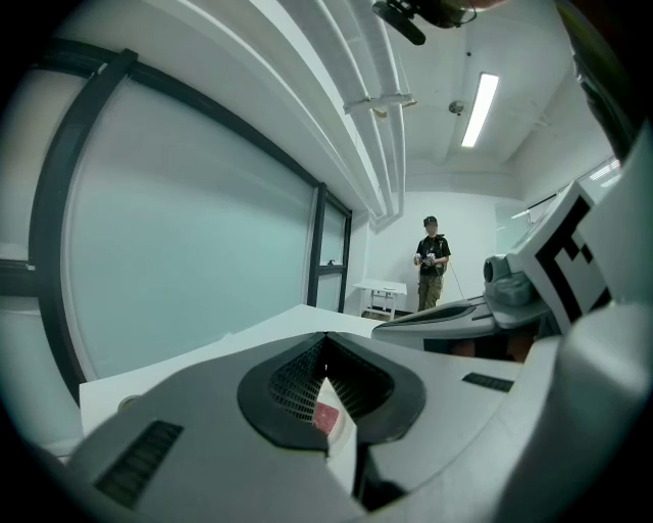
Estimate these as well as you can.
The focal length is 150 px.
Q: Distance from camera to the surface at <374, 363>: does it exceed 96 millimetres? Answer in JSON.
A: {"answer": false}
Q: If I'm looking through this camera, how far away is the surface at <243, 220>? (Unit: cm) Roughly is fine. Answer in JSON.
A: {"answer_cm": 87}
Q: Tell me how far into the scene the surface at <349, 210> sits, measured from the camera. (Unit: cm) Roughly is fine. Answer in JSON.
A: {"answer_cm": 229}
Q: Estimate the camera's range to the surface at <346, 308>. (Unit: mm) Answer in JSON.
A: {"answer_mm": 2363}
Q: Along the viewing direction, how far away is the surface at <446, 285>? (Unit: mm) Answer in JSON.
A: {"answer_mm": 2567}
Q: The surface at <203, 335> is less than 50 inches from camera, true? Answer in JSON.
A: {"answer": true}
